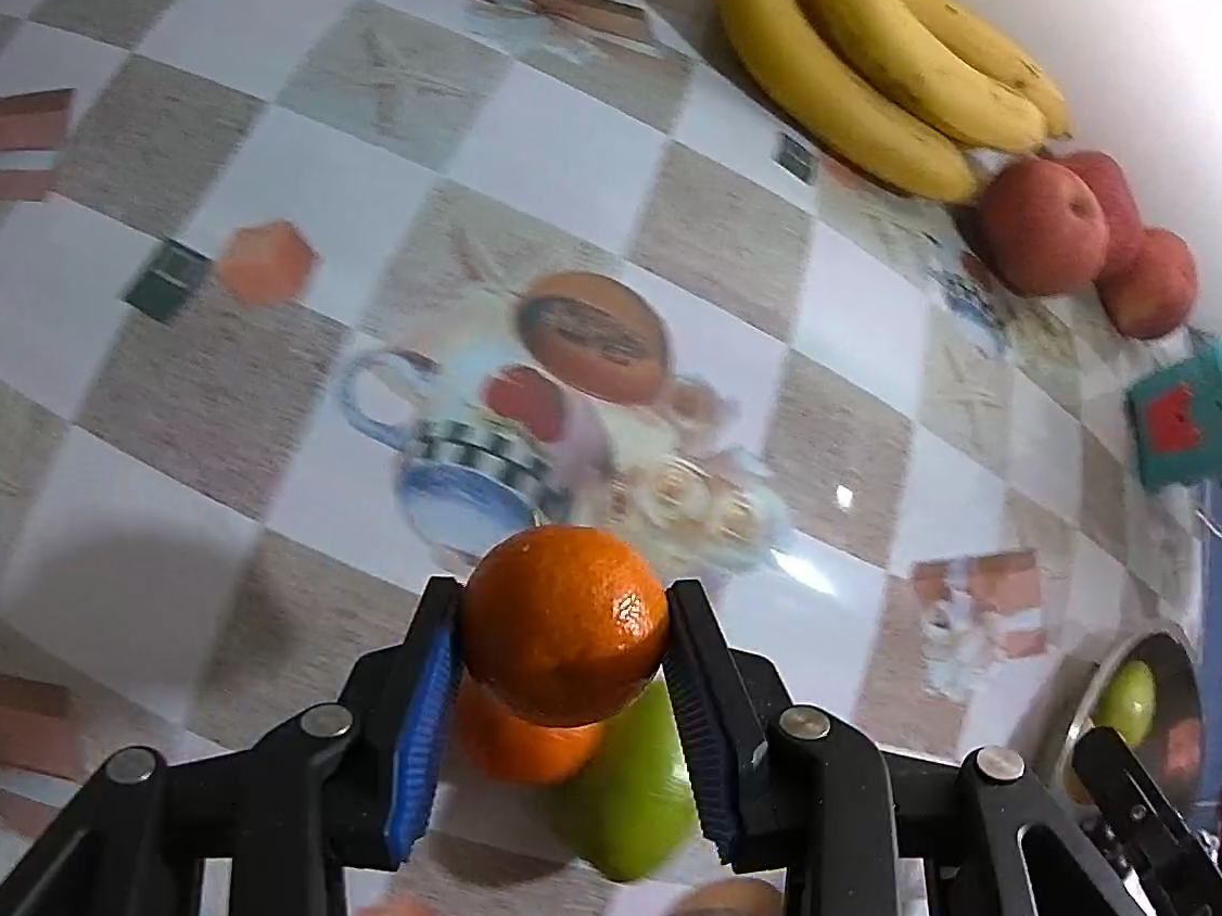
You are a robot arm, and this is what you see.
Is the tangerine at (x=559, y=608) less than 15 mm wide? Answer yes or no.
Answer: No.
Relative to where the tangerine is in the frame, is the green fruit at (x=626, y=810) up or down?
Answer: down
